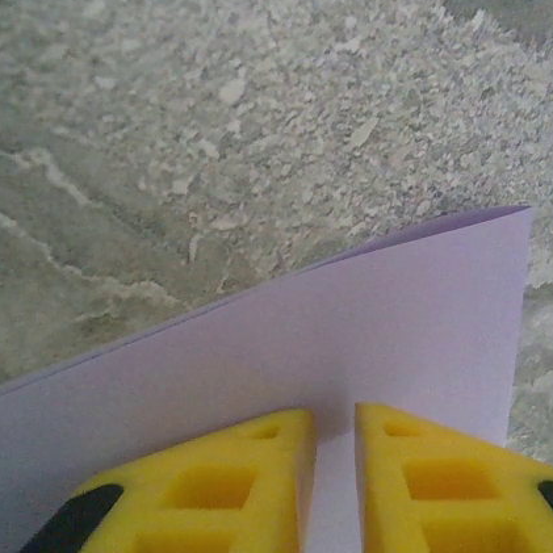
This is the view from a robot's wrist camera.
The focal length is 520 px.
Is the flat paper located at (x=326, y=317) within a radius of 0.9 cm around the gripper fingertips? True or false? False
